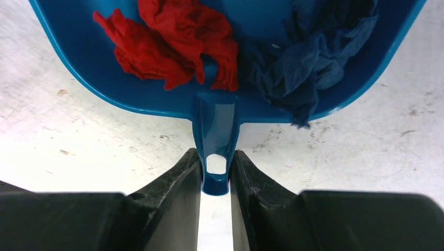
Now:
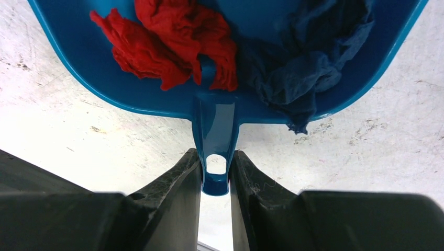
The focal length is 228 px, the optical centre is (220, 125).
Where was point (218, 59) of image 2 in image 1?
moved
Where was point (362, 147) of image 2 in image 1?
[324, 150]
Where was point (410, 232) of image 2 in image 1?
on the gripper
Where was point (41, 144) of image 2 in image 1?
[22, 168]
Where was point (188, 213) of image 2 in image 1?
on the gripper
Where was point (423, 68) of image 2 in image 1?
hidden
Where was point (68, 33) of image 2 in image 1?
on the gripper
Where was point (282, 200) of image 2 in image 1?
on the gripper
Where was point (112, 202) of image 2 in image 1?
on the gripper
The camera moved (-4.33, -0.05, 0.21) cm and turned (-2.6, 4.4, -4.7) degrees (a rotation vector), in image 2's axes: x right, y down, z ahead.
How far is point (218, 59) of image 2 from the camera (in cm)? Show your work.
Match in image 1: it moved, so can't triangulate
Estimated depth ~ 9.6 cm
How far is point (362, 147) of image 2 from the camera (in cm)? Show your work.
Match in image 1: (324, 150)
Lens distortion: small
Without the rotation = (324, 150) rotated by (2.6, -4.4, 4.7) degrees = (301, 146)
Disparity in x = 301 - 362 = -61 px
Pixels from centre = 301 - 220 = 81 px
Depth = (focal length * move right - pixels from centre * move ahead) / disparity = (228 * (-4.33) - 81 * 0.21) / (-61) = (-987.24 - 17.01) / (-61) = -1004.25 / (-61) = 16.5 cm
